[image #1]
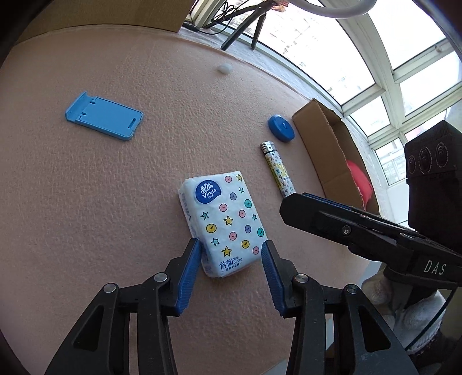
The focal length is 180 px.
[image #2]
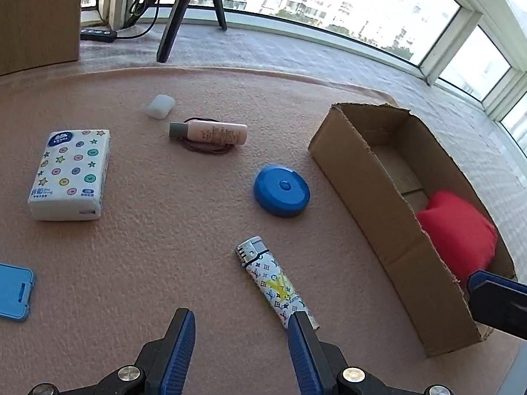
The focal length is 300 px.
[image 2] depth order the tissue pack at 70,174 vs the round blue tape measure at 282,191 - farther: The round blue tape measure
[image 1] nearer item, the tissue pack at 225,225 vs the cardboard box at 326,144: The tissue pack
